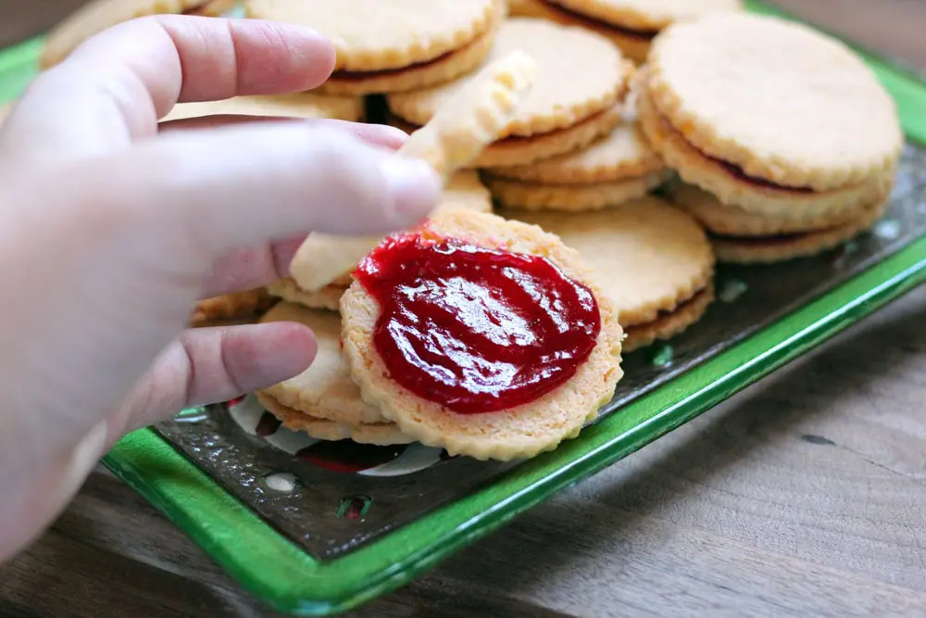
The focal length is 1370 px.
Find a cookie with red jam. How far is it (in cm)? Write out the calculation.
Position in the image: (482, 337)
Opposite edges: (344, 296), (619, 379)
Span in the image = sqrt((619 - 344)**2 + (379 - 296)**2) = 287 px
Actual span ~ 5.7 cm
Depth = focal length * actual span / span in the image = 1370 * 5.7 / 287 = 27.2 cm
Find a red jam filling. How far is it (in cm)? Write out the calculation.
Position in the image: (477, 322)
Opposite edges: (355, 274), (590, 350)
Span in the image = sqrt((590 - 355)**2 + (350 - 274)**2) = 247 px
Actual span ~ 5.0 cm
Depth = focal length * actual span / span in the image = 1370 * 5.0 / 247 = 27.7 cm
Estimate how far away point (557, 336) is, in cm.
27.5
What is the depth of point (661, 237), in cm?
33.7
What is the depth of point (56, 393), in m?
0.204
